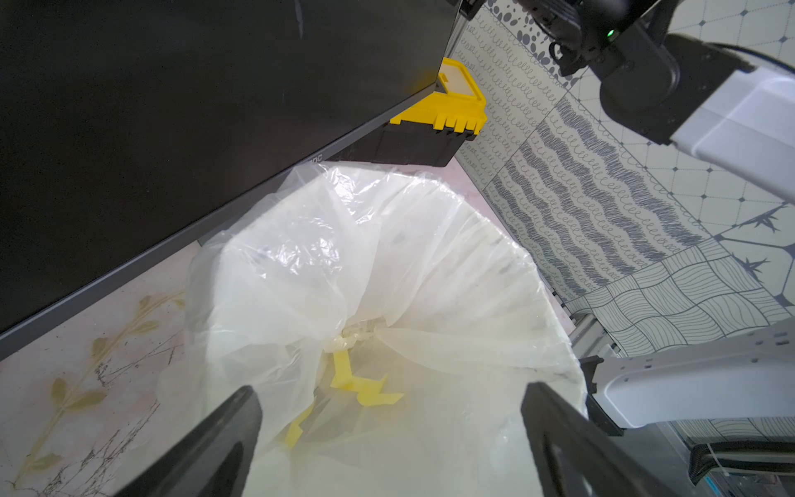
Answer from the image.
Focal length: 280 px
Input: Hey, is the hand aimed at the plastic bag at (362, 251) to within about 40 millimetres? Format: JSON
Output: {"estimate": true}
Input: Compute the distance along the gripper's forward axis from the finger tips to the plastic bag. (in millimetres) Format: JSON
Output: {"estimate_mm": 121}
